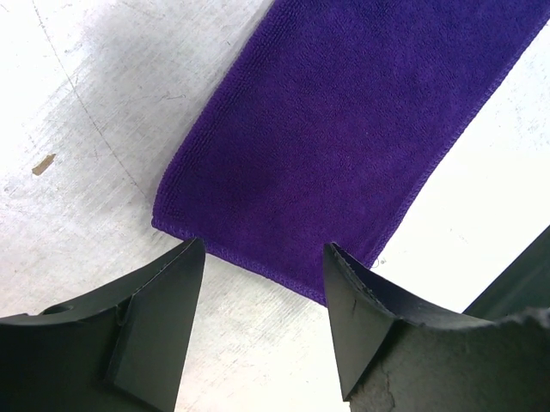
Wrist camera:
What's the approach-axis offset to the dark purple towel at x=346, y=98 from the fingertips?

Roughly 8.3 cm.

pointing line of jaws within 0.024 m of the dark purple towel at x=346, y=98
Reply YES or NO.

NO

